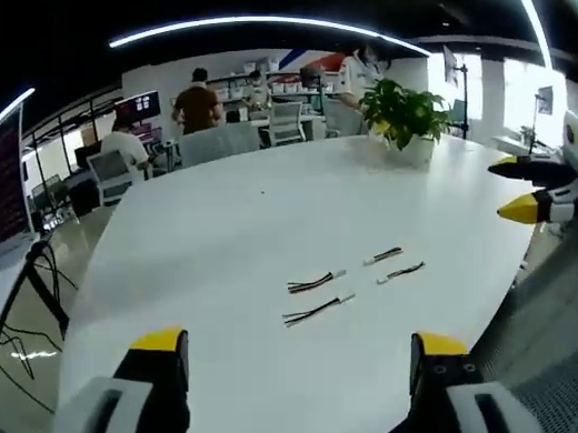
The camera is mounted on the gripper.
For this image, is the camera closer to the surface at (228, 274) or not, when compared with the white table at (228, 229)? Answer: yes
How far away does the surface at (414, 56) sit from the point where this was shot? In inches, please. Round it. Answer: The camera is 187 in from the surface at (414, 56).
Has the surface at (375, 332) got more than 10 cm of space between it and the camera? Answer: yes
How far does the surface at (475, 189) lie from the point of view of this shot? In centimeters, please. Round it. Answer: 58 cm from the camera.
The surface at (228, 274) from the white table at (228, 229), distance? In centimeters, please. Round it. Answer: Close to 15 cm.
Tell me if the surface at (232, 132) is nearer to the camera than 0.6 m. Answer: no
